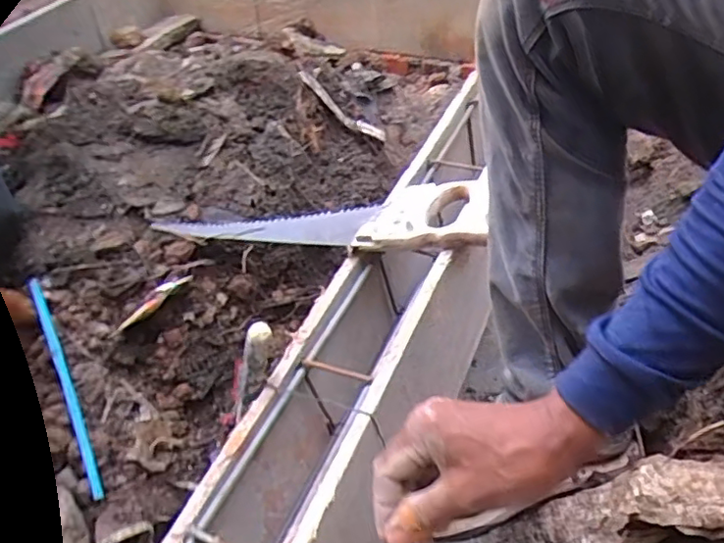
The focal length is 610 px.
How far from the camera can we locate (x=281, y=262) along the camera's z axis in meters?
0.778

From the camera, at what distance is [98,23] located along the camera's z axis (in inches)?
55.13

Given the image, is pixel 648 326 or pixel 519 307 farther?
pixel 519 307

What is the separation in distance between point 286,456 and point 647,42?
468 mm

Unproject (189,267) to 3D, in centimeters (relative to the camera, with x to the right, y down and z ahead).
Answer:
(-20.2, -0.5, 71.7)

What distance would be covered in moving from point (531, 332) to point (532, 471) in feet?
0.698

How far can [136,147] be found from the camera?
0.834 m

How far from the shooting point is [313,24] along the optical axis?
136.7 cm

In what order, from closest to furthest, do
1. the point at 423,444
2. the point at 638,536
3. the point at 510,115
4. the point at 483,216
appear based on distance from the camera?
the point at 423,444
the point at 510,115
the point at 638,536
the point at 483,216

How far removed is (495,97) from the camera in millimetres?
456

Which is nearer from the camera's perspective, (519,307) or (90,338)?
(519,307)

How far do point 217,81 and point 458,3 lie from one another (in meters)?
0.578

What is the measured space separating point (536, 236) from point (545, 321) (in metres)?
0.087

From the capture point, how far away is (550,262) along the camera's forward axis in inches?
20.12

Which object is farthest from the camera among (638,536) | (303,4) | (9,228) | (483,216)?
(303,4)

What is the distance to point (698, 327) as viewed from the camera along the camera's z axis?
346mm

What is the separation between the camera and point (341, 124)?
3.330 ft

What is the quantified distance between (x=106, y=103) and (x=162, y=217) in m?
0.276

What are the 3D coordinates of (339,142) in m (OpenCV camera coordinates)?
(-0.036, -0.210, 0.997)

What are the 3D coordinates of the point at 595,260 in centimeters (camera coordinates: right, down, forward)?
(19.5, -0.9, 51.1)

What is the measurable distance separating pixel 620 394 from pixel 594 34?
0.746ft

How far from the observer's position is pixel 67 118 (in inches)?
34.97

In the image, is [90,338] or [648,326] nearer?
[648,326]
